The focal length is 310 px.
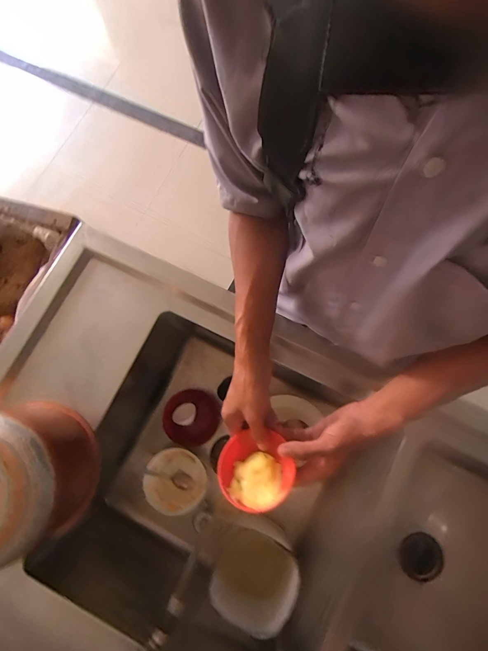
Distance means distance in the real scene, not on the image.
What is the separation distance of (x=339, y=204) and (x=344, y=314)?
186mm

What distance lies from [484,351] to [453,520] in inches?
32.61

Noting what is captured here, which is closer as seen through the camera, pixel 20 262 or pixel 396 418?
pixel 396 418

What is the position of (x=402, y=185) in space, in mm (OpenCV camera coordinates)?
(99, -87, 194)

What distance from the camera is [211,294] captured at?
729 mm

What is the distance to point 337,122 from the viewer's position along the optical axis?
0.193m

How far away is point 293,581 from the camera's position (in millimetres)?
631

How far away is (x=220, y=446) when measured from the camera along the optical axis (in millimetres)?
855

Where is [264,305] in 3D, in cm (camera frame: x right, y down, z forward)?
(2.9, -2.9, 45.0)

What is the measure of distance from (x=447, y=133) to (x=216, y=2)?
162 mm

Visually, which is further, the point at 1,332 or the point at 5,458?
the point at 1,332

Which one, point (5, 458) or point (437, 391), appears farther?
point (5, 458)

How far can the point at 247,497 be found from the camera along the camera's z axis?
42.7cm

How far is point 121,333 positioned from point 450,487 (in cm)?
104.2

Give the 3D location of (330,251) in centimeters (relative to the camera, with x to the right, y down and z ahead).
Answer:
(8.0, -6.9, 29.0)

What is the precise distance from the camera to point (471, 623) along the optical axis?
771mm

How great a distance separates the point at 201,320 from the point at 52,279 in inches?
12.03

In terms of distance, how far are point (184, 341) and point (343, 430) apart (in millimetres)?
594

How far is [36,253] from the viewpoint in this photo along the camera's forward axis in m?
0.883

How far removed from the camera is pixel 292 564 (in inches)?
25.33

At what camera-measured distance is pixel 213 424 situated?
3.086 ft

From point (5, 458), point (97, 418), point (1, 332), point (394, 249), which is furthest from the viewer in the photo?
point (1, 332)

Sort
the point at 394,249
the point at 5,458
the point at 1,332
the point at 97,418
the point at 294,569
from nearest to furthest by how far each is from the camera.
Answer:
the point at 394,249 → the point at 5,458 → the point at 97,418 → the point at 294,569 → the point at 1,332
